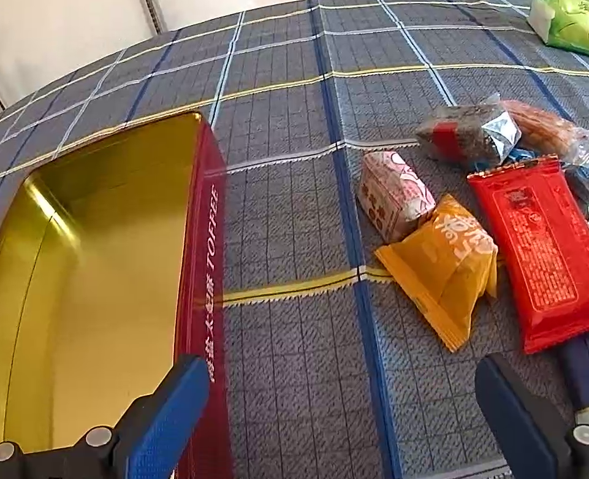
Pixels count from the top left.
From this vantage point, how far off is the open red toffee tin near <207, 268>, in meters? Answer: That's 0.193 meters.
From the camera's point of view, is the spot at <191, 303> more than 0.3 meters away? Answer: Nope.
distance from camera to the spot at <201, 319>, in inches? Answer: The depth is 6.6 inches.
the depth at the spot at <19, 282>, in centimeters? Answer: About 23.7 centimeters from the camera.
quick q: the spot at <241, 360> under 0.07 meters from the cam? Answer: Nope.
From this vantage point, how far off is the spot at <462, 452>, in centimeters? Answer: Depth: 13.6 centimeters.
